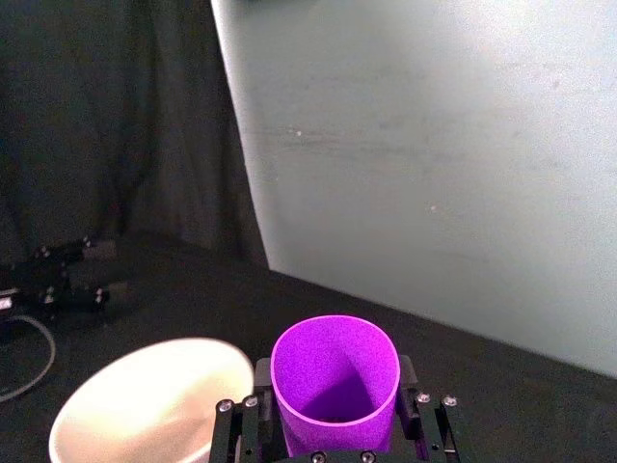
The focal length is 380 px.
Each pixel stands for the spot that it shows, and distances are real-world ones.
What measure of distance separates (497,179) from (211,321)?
503 mm

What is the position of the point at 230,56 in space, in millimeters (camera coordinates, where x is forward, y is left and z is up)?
(928, 189, 432)

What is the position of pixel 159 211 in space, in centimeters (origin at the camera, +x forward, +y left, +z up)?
(92.1, 36.0, 5.0)

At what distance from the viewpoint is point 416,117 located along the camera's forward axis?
68.0 centimetres

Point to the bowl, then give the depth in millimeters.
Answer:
[144, 400], 313 millimeters

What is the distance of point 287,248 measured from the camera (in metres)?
1.022

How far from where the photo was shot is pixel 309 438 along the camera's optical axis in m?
0.134

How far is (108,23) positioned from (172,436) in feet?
2.622

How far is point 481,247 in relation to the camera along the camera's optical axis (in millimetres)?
682

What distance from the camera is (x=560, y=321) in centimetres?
63.7

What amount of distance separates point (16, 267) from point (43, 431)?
0.520 feet

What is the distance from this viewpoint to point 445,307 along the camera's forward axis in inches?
30.37

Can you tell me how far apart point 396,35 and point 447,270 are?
0.442 m

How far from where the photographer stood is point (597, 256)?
572 millimetres

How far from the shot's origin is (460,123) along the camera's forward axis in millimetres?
635

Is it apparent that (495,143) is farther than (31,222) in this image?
No

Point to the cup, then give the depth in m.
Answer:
(335, 371), 0.171 m

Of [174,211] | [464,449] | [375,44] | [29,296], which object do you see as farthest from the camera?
[174,211]

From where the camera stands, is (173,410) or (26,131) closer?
(173,410)
